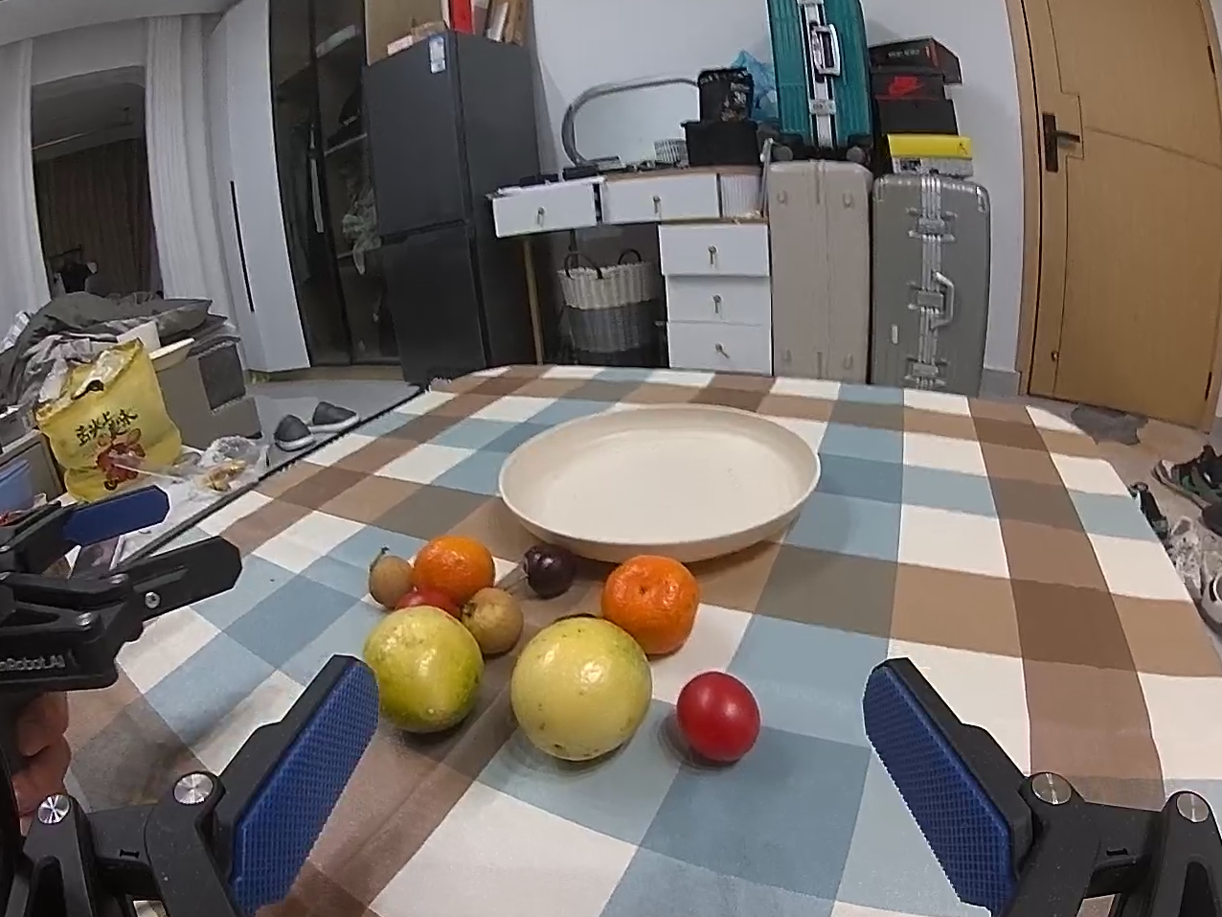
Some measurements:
Query: Depth to the yellowish-brown round fruit at (580, 688), please.
Result: 22.3 centimeters.
Query: Where along the depth axis is the yellow bag, counting from the camera?
Result: 90.3 centimeters.
Query: Would you mind estimating how wide the yellowish-brown round fruit at (580, 688) is?
Result: 5.7 centimeters.
Query: Measure the yellowish-brown round fruit at (580, 688) to the white plate at (676, 481), straight line.
Result: 26.5 centimeters.
